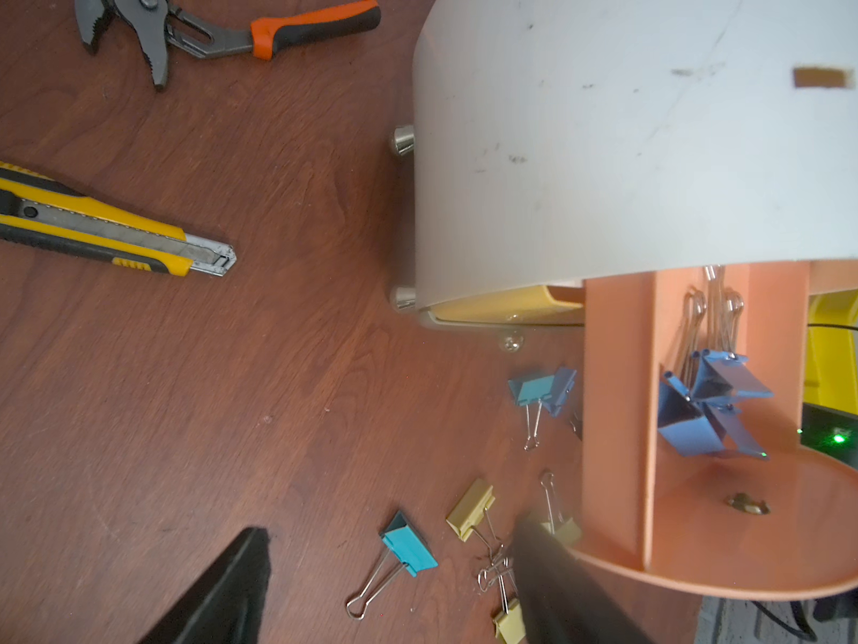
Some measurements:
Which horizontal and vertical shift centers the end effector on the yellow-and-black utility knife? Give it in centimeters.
18.2 centimetres left, 5.1 centimetres up.
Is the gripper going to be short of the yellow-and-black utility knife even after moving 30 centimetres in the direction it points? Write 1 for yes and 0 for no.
0
